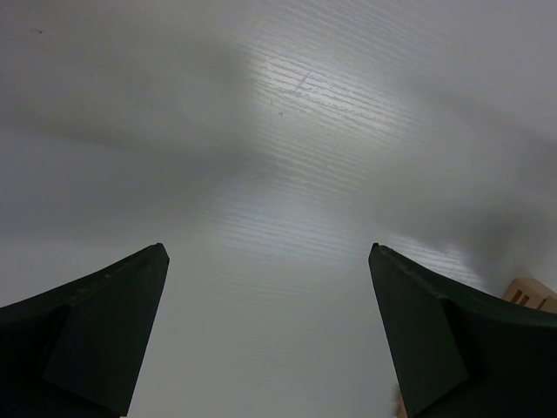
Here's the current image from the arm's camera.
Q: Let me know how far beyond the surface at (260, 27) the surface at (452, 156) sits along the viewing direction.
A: 6.6 centimeters
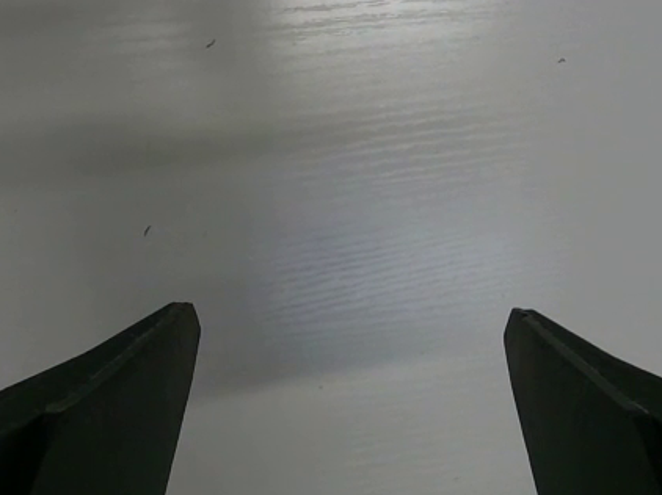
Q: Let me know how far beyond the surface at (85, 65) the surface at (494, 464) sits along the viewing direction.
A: 8.1 centimeters
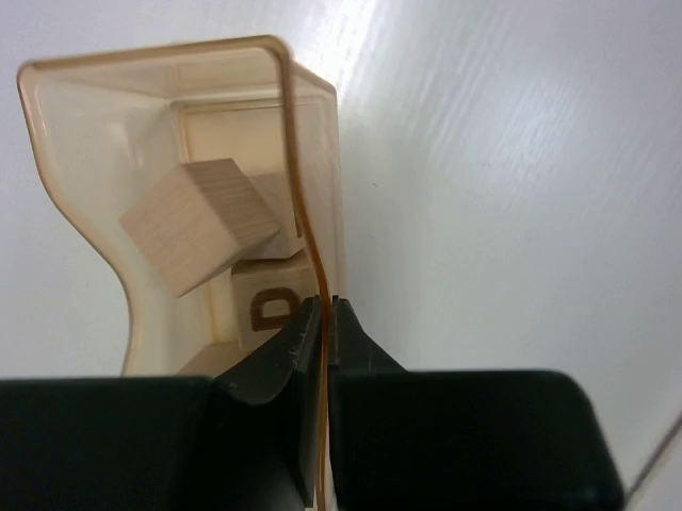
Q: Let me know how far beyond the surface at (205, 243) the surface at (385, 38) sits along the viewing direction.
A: 5.7 centimeters
